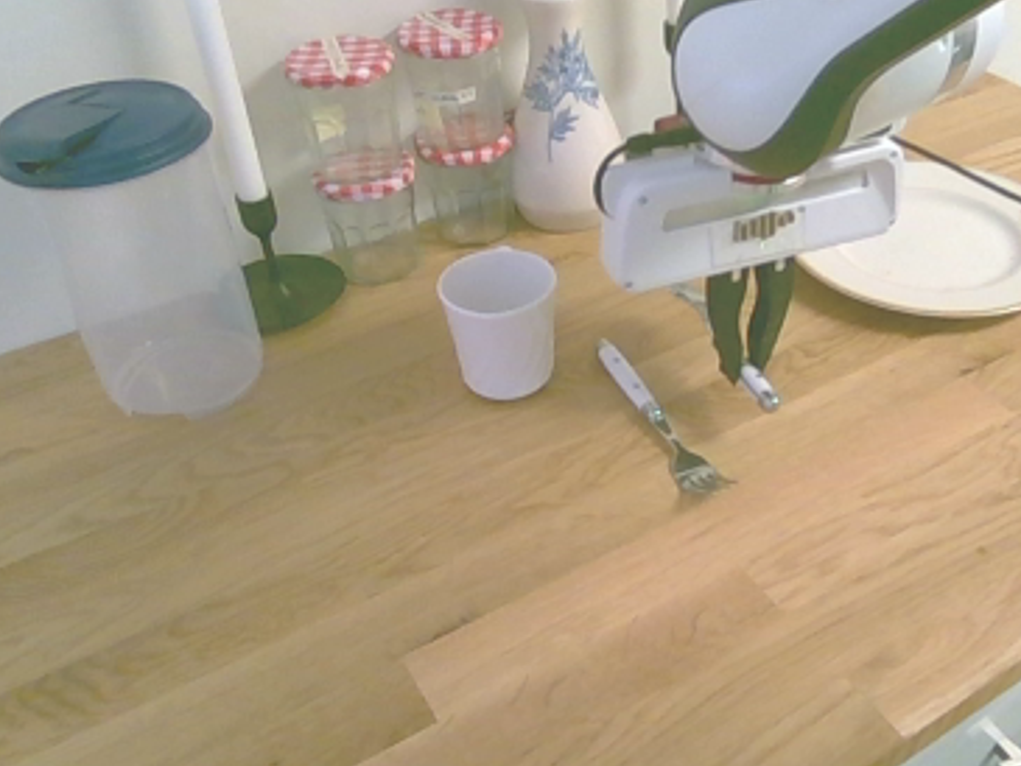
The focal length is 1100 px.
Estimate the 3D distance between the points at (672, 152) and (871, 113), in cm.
17.1
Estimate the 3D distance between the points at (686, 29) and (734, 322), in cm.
26.7
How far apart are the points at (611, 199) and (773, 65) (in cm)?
19.8
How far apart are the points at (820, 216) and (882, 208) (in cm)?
4.5
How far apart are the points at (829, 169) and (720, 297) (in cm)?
10.9
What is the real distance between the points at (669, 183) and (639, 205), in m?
0.022
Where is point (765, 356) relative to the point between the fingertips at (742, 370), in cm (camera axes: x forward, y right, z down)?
-1.5, 1.4, -1.0
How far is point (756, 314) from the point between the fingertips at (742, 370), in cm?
4.9
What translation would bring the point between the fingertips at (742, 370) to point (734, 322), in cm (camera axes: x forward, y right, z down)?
-4.2, -0.9, -3.2
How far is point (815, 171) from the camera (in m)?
0.670
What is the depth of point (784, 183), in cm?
65.0
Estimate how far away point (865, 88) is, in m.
0.462
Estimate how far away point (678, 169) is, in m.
0.637
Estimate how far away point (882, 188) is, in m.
0.699
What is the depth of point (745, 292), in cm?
71.2
